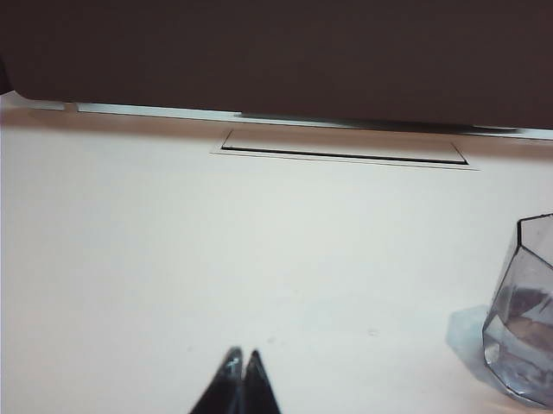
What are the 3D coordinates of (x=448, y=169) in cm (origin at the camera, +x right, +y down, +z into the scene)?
(23.9, -5.6, 57.1)

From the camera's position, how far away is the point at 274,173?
1.781 ft

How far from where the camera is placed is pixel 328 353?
284 millimetres

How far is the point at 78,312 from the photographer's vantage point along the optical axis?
311mm

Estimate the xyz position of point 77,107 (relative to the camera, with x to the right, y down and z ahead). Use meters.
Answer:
(-0.390, -0.191, 0.745)

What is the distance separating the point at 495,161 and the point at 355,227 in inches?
12.21

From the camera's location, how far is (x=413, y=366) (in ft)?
0.905

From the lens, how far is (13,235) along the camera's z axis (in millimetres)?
399

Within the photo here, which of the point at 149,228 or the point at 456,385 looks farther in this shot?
the point at 149,228

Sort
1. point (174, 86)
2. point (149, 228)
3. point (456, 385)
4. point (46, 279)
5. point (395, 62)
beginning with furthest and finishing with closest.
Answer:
point (174, 86) → point (395, 62) → point (149, 228) → point (46, 279) → point (456, 385)

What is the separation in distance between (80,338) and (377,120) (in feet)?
1.850

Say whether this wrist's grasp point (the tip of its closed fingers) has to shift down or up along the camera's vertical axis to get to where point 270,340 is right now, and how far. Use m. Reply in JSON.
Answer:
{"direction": "down", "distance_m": 0.060}

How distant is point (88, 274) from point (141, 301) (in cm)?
6.5

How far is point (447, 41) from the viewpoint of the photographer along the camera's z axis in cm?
60.9

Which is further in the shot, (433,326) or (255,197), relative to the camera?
(255,197)

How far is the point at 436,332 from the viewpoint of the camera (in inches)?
11.95

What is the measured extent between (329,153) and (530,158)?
1.035ft

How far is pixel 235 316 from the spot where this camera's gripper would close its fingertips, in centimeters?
22.3

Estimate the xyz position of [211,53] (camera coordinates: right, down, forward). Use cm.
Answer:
(-12.0, -25.7, 65.2)

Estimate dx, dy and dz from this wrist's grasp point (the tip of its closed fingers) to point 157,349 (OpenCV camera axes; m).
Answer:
(-0.081, 0.064, 0.187)

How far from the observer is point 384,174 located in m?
0.550

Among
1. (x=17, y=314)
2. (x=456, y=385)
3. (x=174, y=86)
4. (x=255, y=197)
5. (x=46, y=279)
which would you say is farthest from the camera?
(x=174, y=86)

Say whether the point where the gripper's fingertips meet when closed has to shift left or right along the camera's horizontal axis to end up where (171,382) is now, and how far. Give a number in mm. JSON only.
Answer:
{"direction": "left", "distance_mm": 65}

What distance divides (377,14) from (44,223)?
0.533m

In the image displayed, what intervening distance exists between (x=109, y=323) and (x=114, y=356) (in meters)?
0.033

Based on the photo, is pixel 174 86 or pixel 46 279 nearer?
pixel 46 279

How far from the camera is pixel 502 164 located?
1.945 feet
